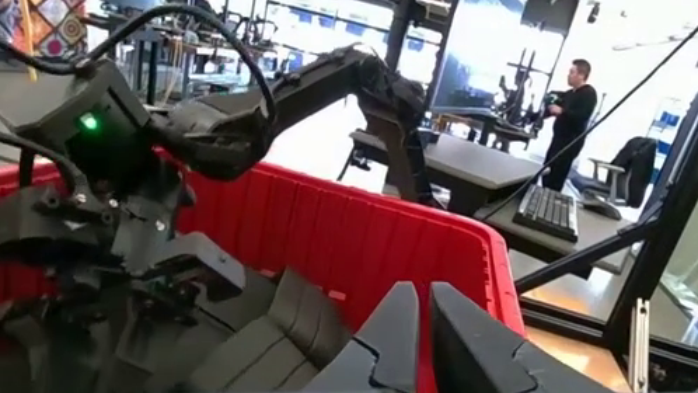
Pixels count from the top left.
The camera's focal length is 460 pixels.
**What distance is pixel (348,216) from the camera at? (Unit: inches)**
21.5 in

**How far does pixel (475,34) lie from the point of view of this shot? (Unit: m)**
1.246 m

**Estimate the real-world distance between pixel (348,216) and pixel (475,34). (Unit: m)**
0.913 m

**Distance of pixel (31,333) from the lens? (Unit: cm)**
31.3 cm

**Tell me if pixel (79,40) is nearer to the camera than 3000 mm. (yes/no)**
no

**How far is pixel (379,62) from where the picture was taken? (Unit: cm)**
50.7 cm

